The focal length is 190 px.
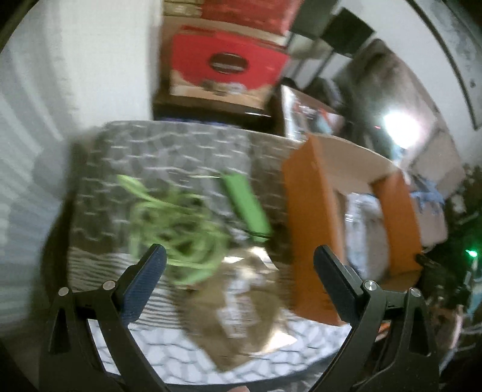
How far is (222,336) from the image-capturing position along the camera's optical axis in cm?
14.6

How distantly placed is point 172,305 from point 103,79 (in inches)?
15.81

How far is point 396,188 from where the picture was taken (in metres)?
0.319

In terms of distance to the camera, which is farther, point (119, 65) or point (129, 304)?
point (119, 65)

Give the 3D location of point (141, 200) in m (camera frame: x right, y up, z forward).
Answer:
(-0.132, -0.008, 0.228)

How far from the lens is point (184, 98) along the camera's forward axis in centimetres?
54.7

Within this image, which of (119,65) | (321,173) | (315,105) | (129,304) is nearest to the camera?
(129,304)

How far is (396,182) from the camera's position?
0.319 meters

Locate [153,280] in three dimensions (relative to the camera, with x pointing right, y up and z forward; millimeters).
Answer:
(-47, -46, 86)

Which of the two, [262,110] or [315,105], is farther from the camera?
[315,105]

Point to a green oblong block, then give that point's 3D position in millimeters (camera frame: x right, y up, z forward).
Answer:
(246, 205), at (9, -14, 241)

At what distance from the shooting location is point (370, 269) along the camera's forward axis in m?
0.272

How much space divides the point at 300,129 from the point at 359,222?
0.419m

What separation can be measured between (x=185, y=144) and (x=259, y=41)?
16.22 inches

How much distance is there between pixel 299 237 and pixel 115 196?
0.260 m

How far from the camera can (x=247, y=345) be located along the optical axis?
144mm

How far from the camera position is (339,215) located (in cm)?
31.0

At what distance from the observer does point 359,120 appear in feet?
2.157
